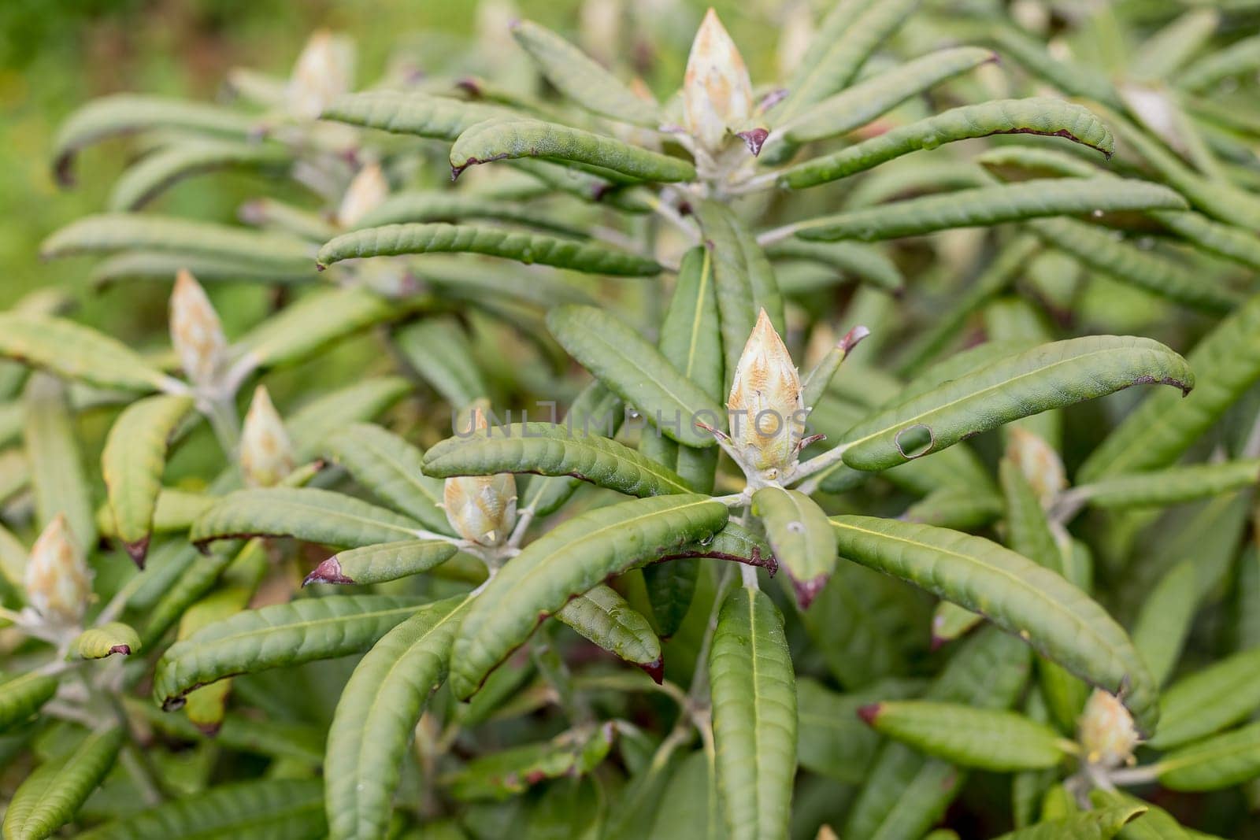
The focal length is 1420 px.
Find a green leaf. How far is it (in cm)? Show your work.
Location: (993, 205)
Edges: (797, 232), (1182, 197)
Size in the image = √((1182 − 797)² + (232 − 197)²) = 387 px
Actual size ≈ 9.7 cm
Distance from the camera = focal length × actual size ÷ size in the image = 1420 × 9.7 ÷ 387 = 35.6 cm
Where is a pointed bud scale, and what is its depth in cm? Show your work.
Location: (766, 402)
Edges: (762, 310), (768, 476)
Size in the image = √((768 − 762)² + (476 − 310)²) = 166 px
Actual size ≈ 3.6 cm
Distance from the camera = focal length × actual size ÷ size in the image = 1420 × 3.6 ÷ 166 = 30.8 cm
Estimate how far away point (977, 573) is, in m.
0.287
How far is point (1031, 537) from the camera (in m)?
0.371
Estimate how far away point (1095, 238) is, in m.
0.410
